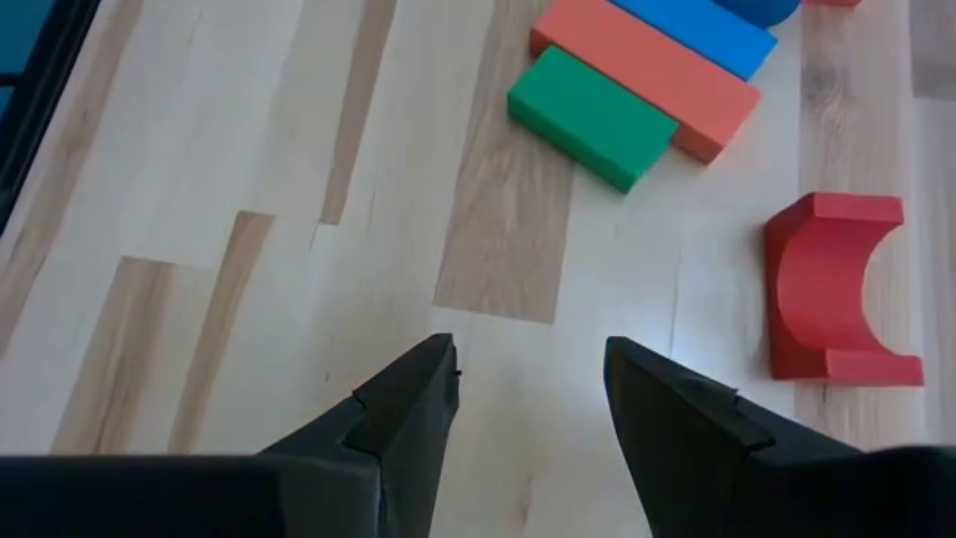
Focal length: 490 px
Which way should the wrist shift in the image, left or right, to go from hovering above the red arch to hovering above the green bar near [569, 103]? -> left
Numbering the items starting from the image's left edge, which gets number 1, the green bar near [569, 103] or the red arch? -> the green bar
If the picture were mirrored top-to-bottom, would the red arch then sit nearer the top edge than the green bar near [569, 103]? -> yes
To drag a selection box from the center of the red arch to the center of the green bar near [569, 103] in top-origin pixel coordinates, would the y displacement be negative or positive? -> negative
